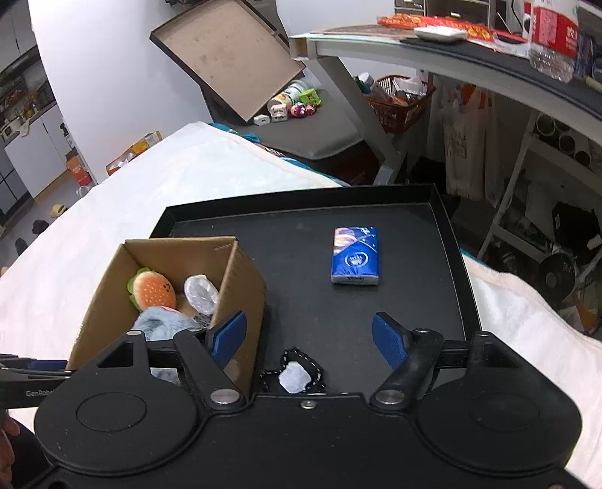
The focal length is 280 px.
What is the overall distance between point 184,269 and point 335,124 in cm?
53.1

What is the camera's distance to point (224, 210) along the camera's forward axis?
1.308 ft

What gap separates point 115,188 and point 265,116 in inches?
17.36

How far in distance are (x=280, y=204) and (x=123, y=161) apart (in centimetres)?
121.2

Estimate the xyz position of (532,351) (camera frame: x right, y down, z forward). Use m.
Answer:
(0.234, 0.108, 0.207)

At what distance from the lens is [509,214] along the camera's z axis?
53.2 cm

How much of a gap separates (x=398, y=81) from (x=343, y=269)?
1.913 ft

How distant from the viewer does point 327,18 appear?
683 mm

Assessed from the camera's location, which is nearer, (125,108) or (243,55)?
(243,55)

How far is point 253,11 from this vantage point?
2.178 feet

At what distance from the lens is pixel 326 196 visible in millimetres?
373

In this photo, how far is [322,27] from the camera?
0.717 meters

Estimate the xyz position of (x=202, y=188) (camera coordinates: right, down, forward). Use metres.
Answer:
(-0.192, -0.109, 0.480)

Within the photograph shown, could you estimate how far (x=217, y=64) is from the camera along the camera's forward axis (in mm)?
636

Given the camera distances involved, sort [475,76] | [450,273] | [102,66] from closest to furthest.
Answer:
[475,76], [450,273], [102,66]

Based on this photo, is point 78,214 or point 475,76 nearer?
point 475,76

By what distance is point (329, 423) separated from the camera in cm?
4.9

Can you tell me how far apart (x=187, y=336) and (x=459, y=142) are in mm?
625

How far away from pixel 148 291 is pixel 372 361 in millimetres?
242

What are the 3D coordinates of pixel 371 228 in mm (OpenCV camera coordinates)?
(74, -23, 326)

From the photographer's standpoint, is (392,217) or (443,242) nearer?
(443,242)

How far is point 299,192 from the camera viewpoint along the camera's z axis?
372mm

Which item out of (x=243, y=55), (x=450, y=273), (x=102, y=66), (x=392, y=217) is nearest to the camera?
(x=450, y=273)
